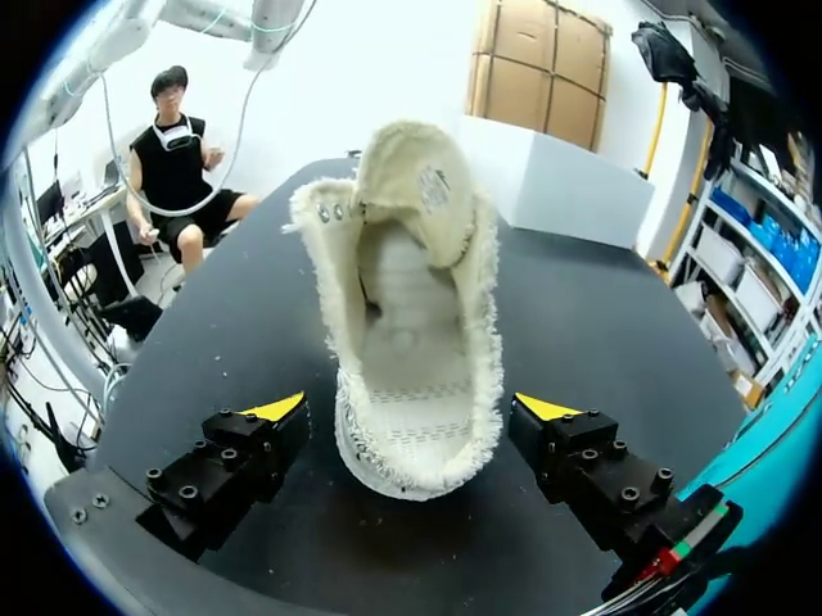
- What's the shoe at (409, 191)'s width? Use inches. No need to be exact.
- 3 inches.
